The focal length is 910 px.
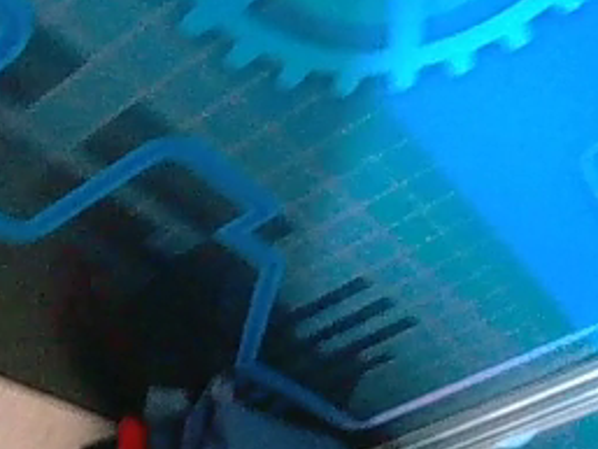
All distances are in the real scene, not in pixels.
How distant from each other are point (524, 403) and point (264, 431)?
12.45 inches

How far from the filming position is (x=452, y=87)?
58.7 cm

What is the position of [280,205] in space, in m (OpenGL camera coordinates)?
(-0.013, 0.012, -0.646)

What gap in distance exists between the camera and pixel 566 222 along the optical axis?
2.371 feet

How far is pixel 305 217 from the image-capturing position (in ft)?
2.177

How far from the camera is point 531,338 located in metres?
0.864

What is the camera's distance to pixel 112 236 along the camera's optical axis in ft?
2.088

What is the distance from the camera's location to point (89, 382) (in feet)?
2.572

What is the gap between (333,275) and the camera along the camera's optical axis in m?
0.725

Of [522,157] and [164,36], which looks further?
[522,157]

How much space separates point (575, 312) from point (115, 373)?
42.4cm

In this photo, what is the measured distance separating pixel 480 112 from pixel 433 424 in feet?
1.519

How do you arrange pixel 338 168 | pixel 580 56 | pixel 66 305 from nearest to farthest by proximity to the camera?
1. pixel 580 56
2. pixel 338 168
3. pixel 66 305

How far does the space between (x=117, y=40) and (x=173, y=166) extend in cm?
10.6

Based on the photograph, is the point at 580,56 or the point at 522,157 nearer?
the point at 580,56

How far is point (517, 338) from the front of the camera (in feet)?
2.819

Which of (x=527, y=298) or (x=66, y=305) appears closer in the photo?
(x=66, y=305)

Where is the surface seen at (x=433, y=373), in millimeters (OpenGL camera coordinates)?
(133, -147, -886)

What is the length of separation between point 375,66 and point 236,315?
0.878 ft

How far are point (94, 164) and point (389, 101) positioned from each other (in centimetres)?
19.0

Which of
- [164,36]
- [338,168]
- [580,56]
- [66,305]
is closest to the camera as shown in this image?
[164,36]

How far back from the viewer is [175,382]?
0.812 m

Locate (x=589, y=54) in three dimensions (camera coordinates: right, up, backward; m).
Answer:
(0.181, 0.104, -0.584)
